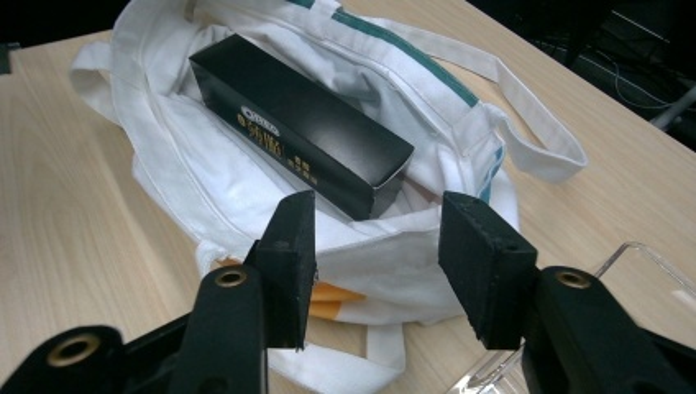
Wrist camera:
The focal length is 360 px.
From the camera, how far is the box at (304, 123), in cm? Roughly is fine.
25

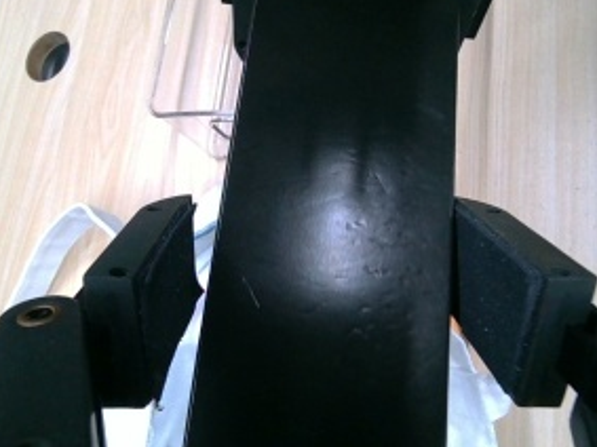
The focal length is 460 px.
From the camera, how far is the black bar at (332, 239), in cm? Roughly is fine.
9

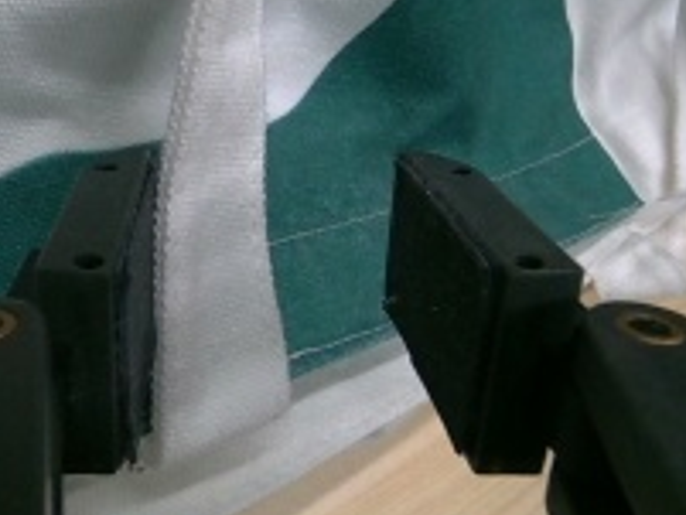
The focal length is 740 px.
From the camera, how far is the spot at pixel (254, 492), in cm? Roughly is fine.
16

